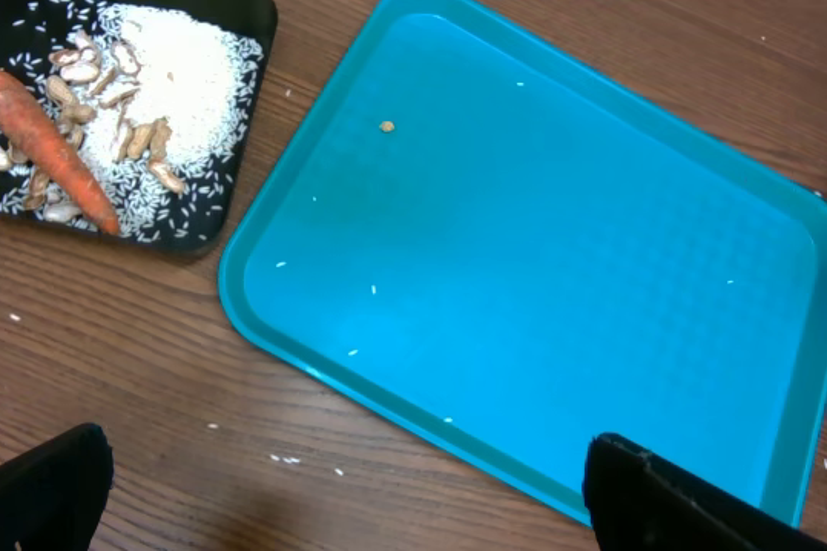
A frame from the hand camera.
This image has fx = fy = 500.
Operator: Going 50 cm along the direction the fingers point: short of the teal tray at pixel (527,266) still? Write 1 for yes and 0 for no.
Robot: 0
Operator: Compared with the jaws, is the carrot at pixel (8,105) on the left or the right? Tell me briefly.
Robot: The carrot at pixel (8,105) lies to the gripper's left.
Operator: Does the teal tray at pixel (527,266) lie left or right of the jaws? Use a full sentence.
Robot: Aligning the TCP with the teal tray at pixel (527,266) requires a shift to the right.
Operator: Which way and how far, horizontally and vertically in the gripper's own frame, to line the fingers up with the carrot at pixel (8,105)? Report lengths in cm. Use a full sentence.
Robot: It's 19.9 cm to the left and 3.5 cm up in the gripper's frame.
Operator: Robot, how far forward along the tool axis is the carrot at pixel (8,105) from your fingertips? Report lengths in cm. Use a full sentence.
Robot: Counting only the direction the gripper points, the carrot at pixel (8,105) is ahead of the jaw tips by 23.1 cm.
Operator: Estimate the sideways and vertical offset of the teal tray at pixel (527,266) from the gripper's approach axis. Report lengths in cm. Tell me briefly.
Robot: Shift 12.4 cm to the right and 7.5 cm down.
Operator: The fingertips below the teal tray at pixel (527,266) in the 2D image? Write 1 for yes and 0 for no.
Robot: 1.
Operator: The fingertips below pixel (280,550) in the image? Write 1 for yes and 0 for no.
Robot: 0.
